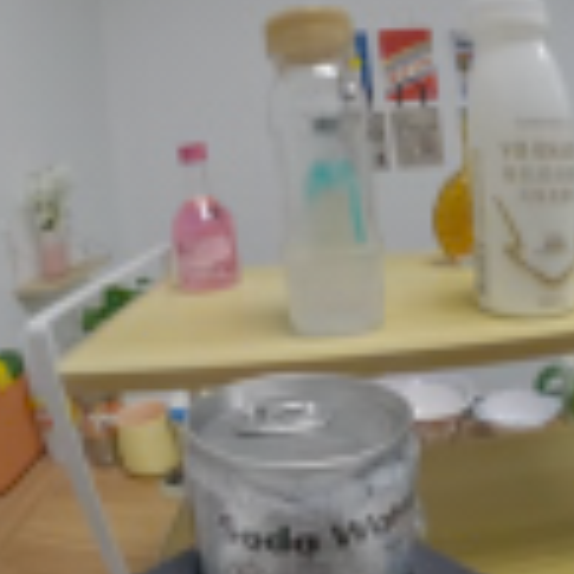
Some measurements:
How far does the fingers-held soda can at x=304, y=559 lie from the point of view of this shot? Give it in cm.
about 8.4 cm
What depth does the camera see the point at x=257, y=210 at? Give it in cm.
about 205.2 cm
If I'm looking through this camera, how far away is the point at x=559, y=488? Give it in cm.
about 32.8 cm
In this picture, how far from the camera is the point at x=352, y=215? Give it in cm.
about 21.1 cm
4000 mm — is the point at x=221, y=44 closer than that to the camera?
yep
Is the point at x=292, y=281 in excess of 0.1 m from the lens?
yep
